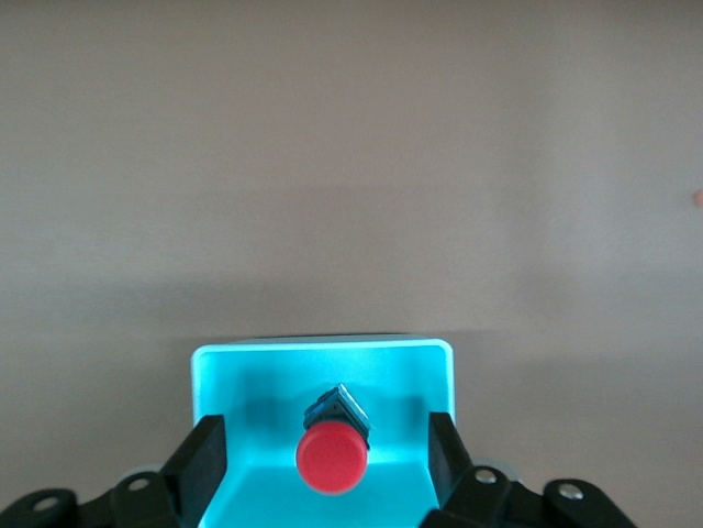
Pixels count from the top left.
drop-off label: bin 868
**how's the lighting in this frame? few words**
Dim and uneven, soft shadows

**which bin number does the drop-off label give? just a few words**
Bin 868

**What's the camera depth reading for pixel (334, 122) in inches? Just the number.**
11.8

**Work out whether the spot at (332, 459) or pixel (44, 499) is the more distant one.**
spot at (332, 459)

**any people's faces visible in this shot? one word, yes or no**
No

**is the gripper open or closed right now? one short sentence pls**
The gripper is open, with its two black fingers spread apart.

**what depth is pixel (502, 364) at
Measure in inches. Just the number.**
11.8

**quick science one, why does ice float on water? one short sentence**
Ice floats because it is less dense than liquid water.

